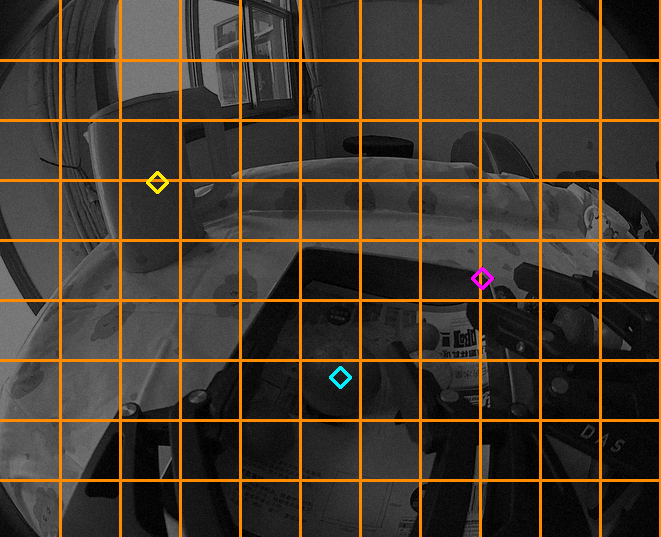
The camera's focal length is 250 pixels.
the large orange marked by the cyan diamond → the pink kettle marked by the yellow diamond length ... 28cm
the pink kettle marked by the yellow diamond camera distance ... 23cm
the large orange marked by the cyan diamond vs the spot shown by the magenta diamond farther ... the spot shown by the magenta diamond
